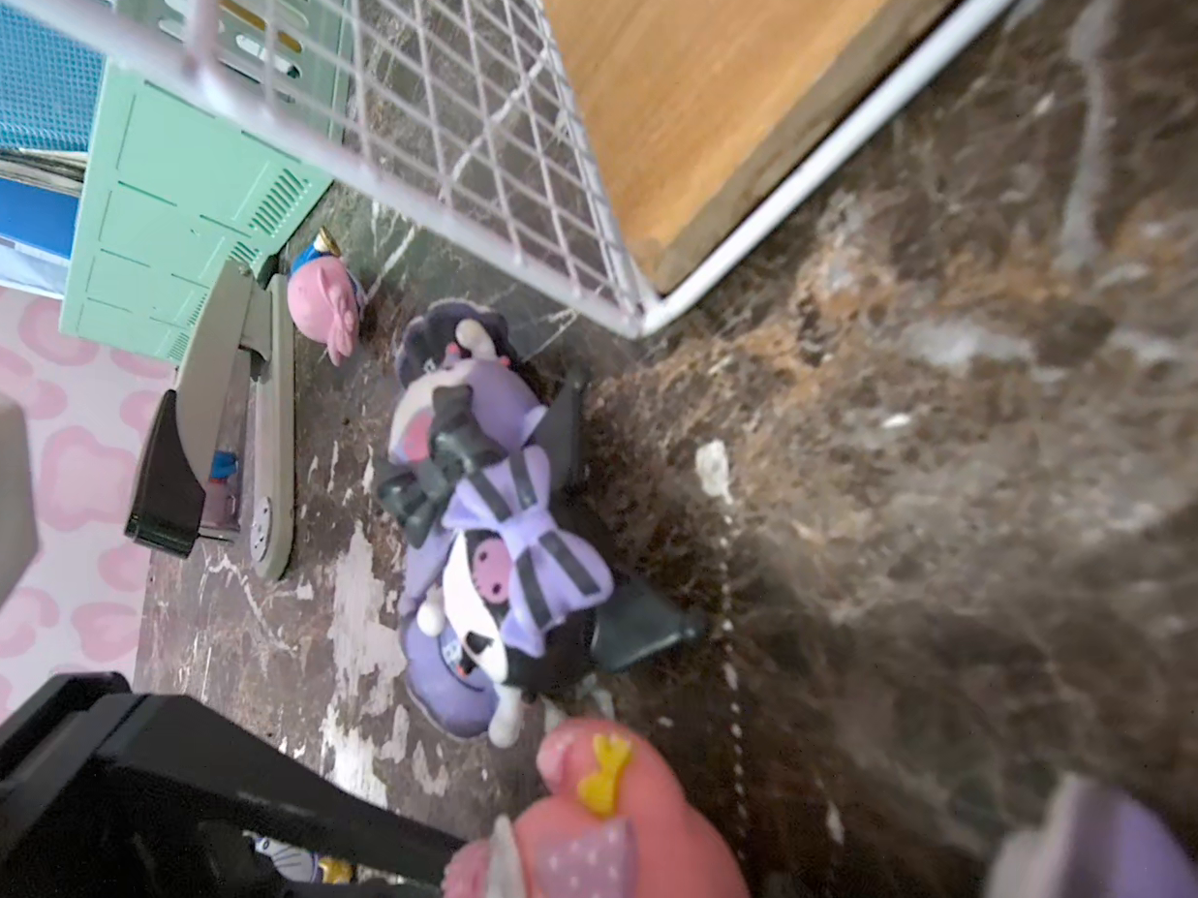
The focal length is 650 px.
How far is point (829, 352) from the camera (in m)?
0.103
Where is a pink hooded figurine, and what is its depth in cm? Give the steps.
Position in the image: (326, 298)
Edge pixels: (292, 319), (355, 281)
Apparent span = sqrt((355 - 292)^2 + (319 - 281)^2) = 74 px
Real span: about 2.8 cm
Distance = focal length * real span / apparent span = 650 * 2.8 / 74 = 24.6 cm
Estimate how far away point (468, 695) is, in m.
0.131
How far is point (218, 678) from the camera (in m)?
0.359
